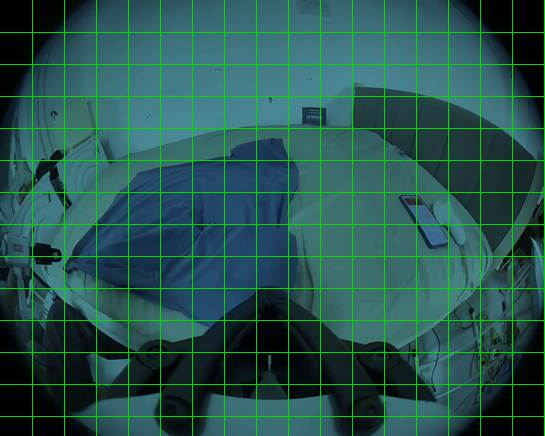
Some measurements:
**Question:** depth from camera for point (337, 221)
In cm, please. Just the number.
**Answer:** 28.9

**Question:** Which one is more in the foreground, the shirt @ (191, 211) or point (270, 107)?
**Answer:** shirt @ (191, 211)

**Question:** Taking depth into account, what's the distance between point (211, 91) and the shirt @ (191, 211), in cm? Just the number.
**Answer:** 103.3

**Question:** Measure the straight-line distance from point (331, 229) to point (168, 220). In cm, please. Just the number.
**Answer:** 32.9

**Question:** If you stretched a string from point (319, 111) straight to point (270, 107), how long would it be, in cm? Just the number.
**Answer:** 35.6

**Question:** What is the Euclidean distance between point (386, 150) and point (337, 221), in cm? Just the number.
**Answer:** 46.7

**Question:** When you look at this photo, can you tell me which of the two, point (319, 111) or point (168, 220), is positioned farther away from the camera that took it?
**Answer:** point (319, 111)

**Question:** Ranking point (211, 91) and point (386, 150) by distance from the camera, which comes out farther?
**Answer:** point (211, 91)

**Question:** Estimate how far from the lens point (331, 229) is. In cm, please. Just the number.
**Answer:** 27.7

